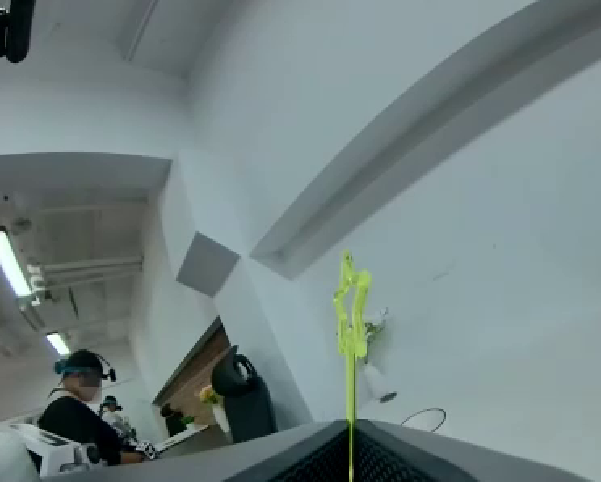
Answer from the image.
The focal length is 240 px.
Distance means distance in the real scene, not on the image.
Euclidean the spot at (482, 380)–the spot at (559, 453)	33.1cm
Euclidean the spot at (574, 291)–the spot at (417, 355)	49.6cm
Euclidean the spot at (144, 388)–the spot at (302, 93)	618.1cm
camera-to-spot at (144, 388) distance	444.9cm
which nearer the spot at (559, 453) or the spot at (482, 380)	The spot at (559, 453)
the spot at (302, 93) z-depth	85.0cm
the spot at (574, 291) depth from viewpoint	36.2cm
camera-to-spot at (275, 96) distance	96.4cm
